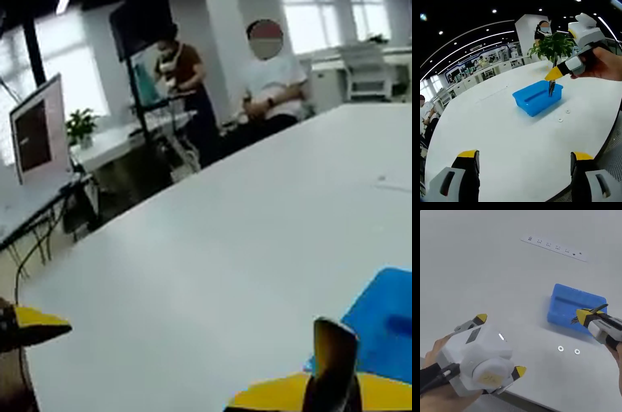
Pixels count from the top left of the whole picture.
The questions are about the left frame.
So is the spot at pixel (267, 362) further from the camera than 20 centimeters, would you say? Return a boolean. true
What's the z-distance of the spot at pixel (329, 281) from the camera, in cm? roughly 34.2 centimeters
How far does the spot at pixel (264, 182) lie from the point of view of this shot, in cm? roughly 66.6 centimeters
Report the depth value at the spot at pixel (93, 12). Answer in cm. roughly 388.1 centimeters
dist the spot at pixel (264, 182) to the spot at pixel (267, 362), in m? roughly 0.437 meters
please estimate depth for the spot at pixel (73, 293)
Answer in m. roughly 0.531 meters
